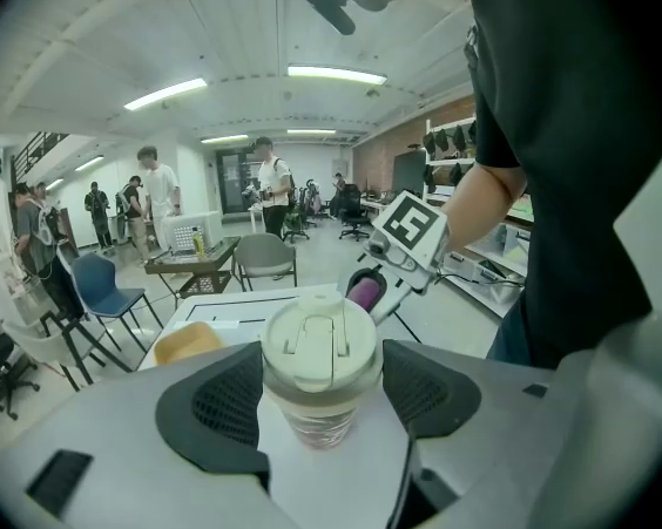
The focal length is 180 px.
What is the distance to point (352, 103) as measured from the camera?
306.1 cm

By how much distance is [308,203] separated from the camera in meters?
3.91

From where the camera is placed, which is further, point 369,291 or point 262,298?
point 262,298

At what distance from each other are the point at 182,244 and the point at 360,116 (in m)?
4.97

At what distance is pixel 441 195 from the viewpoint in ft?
6.79

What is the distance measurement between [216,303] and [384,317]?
0.43 meters

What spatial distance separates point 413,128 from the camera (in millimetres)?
2883

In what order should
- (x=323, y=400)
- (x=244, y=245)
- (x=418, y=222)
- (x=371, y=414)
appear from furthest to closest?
1. (x=244, y=245)
2. (x=371, y=414)
3. (x=418, y=222)
4. (x=323, y=400)

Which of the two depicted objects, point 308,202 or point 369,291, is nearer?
point 369,291

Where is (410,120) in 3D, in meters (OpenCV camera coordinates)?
(1.685, -2.982, 2.909)

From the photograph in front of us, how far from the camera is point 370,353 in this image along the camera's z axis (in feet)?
0.28

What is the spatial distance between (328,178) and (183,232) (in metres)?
5.54

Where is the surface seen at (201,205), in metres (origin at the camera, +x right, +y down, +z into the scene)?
(-3.667, -1.661, 4.172)

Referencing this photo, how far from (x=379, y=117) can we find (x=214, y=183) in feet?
17.97

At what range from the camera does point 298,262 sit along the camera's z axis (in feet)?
9.22

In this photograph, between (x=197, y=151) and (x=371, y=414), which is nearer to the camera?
(x=371, y=414)

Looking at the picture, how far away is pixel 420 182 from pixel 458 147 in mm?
1067

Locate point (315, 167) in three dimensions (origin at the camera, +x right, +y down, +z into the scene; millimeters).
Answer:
(-516, -3321, 5545)

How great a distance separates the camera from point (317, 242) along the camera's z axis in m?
3.67

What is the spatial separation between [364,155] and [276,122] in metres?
2.90

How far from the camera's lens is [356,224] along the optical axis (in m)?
3.97

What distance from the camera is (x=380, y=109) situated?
3.28m

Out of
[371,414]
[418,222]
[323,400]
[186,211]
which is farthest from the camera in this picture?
[186,211]
